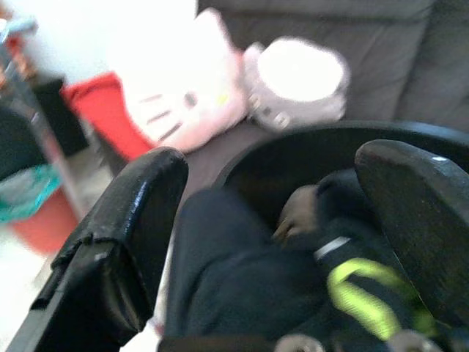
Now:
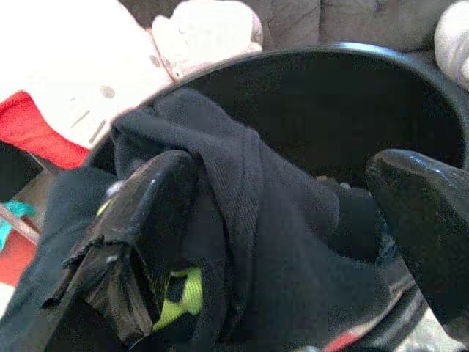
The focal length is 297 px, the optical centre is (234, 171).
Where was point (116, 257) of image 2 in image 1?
on the gripper
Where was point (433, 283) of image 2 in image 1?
on the gripper
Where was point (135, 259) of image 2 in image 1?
on the gripper
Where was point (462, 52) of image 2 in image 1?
out of view
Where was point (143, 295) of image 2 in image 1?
on the gripper
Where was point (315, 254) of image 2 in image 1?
out of view
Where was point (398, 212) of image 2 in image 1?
on the gripper
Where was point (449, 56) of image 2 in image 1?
out of view
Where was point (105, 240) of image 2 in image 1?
on the gripper
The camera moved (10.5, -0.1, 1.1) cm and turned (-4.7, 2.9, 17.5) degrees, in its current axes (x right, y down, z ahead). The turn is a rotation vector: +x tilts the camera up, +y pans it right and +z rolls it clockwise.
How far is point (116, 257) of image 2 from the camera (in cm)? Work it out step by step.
Same point in image 1: it moves with the camera, so can't triangulate
Estimated depth ≈ 5.8 cm
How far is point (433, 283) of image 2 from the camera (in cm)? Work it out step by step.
Same point in image 1: it moves with the camera, so can't triangulate
Estimated depth ≈ 7.3 cm
